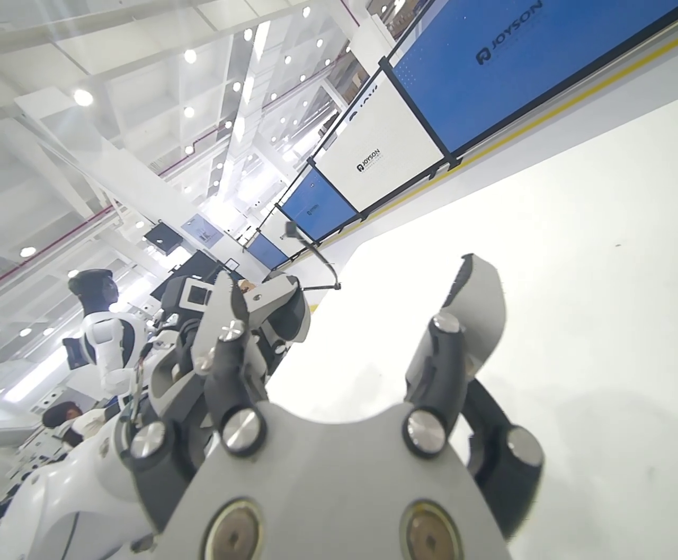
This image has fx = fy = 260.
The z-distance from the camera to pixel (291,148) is 6.98 metres.
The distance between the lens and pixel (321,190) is 3.08 metres.
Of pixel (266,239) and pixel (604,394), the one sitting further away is pixel (266,239).
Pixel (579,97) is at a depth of 1.46 metres.
